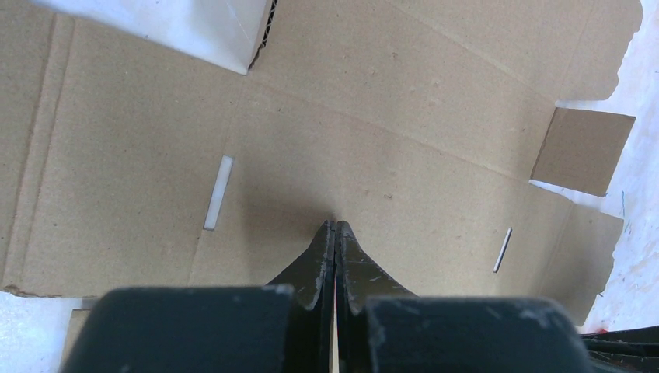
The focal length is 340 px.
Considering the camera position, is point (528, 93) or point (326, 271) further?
point (528, 93)

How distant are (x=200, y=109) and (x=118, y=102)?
25 mm

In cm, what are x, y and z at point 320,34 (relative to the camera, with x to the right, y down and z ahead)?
(-0.6, -5.9, 13.0)

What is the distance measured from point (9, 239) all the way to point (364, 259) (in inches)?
4.33

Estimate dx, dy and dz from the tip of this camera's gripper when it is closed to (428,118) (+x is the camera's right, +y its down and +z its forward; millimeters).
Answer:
(45, -52, 13)

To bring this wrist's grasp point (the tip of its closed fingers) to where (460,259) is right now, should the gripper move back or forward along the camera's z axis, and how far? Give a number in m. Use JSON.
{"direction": "forward", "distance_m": 0.045}

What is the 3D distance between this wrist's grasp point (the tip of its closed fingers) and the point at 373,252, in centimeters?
2.8

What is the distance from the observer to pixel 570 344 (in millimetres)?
30

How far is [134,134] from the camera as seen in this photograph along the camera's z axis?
4.35 inches

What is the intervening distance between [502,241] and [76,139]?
0.711 feet

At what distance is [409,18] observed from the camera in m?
0.145

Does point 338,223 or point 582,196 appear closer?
point 338,223

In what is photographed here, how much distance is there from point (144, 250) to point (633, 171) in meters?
0.330

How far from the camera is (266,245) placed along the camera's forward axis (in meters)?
0.140

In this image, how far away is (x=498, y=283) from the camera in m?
0.214

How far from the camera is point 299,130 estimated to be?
135 millimetres

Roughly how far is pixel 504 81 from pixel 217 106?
0.148 m

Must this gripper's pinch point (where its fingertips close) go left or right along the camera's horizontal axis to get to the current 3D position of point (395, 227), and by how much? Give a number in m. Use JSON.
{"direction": "right", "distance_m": 0.030}

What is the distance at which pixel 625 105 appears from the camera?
9.13 inches

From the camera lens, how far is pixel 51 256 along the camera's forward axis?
10.9 cm

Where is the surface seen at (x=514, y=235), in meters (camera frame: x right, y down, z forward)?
(0.113, 0.031, 0.211)

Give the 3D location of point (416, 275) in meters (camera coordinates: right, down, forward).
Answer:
(0.044, 0.048, 0.181)

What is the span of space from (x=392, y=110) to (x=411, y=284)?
0.093 m

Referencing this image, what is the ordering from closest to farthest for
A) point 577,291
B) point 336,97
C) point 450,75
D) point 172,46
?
point 172,46 < point 336,97 < point 450,75 < point 577,291

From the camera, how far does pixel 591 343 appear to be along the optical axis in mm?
205

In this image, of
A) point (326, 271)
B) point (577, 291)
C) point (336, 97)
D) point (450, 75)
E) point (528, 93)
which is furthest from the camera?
point (577, 291)

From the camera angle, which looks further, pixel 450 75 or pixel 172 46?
pixel 450 75
